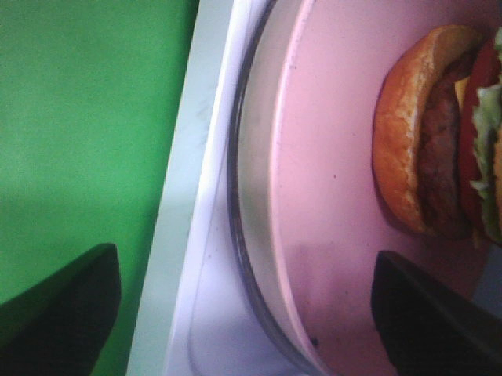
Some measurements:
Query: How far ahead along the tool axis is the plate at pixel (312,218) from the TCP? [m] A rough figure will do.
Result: 0.05 meters
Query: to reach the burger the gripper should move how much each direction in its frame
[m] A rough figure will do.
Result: 0.08 meters right, then 0.03 meters up, then 0.07 meters forward
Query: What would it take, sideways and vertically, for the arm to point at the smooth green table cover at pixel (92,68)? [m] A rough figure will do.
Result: 0.06 meters left, then 0.06 meters up
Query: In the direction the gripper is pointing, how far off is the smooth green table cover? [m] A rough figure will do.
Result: 0.06 meters
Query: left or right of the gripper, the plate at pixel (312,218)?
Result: right
